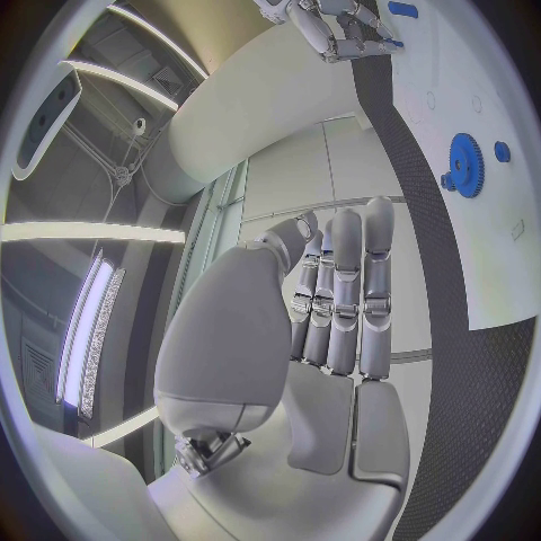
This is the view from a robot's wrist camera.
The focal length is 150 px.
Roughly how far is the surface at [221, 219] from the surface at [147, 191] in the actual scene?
approximately 1.00 m
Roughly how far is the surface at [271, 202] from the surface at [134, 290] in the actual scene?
approximately 1.43 m
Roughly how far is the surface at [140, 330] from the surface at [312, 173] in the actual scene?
approximately 1.87 m
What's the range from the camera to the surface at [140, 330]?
approximately 1.04 m
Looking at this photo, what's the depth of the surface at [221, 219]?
approximately 1.98 m
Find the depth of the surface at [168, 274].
approximately 1.34 m
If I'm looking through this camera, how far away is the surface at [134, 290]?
approximately 1.09 m
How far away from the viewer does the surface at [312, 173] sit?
approximately 1.15 m
